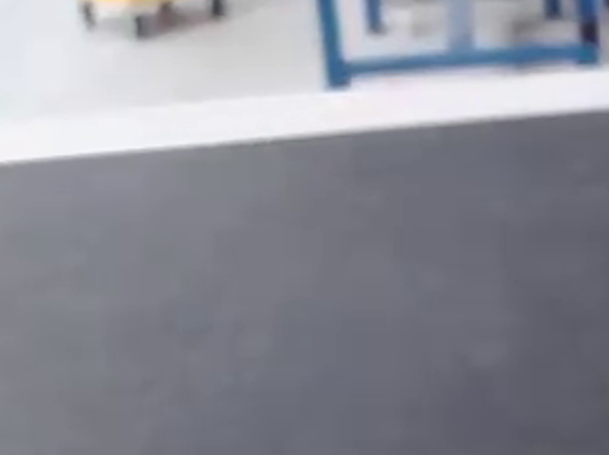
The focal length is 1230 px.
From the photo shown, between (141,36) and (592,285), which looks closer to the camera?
(592,285)

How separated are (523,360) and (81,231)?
37.9 cm

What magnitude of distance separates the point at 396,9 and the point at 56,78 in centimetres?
126.6

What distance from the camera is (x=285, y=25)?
14.953 feet

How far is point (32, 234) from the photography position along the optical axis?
87.2 cm

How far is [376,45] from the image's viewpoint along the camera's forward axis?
4.055 metres

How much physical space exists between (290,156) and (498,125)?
0.542ft

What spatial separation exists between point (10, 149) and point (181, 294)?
16.23 inches

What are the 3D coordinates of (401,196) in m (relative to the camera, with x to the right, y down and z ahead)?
(0.066, -0.021, 0.844)

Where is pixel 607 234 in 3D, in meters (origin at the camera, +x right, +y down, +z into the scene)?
(0.184, 0.005, 0.732)

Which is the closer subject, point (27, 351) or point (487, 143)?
point (27, 351)

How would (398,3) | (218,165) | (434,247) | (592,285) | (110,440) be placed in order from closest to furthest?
(110,440)
(592,285)
(434,247)
(218,165)
(398,3)

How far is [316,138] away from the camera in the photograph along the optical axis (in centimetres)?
98.6

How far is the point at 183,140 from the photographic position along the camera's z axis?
102.9 centimetres

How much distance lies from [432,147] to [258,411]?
15.13 inches

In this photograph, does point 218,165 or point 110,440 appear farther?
point 218,165

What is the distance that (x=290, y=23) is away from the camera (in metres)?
4.546

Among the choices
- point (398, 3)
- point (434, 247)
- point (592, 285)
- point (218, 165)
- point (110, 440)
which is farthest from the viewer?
point (398, 3)

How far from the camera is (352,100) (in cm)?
107.3

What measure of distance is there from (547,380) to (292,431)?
126mm

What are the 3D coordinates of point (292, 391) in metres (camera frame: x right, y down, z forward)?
(-0.007, 0.082, 0.610)

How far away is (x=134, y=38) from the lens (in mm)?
4673

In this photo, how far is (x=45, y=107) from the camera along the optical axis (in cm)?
393.0
